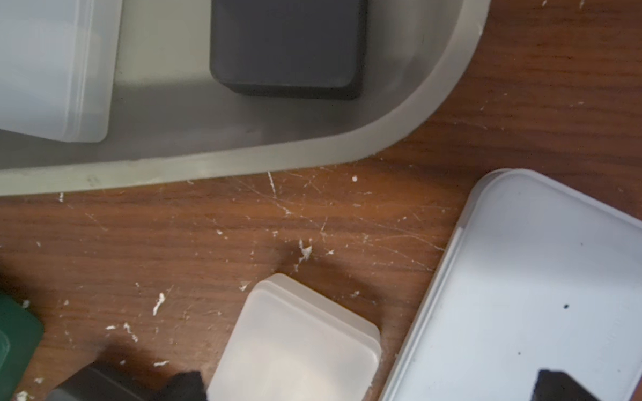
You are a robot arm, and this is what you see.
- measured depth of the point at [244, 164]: 13 centimetres
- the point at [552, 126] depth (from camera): 17 centimetres
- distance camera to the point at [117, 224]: 21 centimetres
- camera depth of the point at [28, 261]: 23 centimetres
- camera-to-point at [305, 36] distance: 15 centimetres
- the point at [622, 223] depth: 14 centimetres
